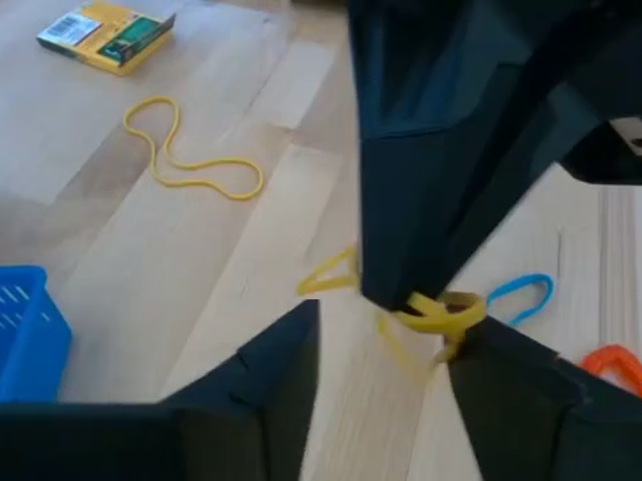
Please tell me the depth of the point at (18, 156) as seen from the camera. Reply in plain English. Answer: Approximately 343 mm.
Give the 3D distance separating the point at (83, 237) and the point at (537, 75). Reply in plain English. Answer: Estimated: 298 mm.
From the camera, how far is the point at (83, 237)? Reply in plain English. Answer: Close to 301 mm.
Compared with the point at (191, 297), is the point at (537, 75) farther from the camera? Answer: nope
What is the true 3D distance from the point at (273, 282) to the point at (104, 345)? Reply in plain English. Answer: They're about 105 mm apart.
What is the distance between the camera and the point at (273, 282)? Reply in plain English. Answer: Approximately 278 mm.
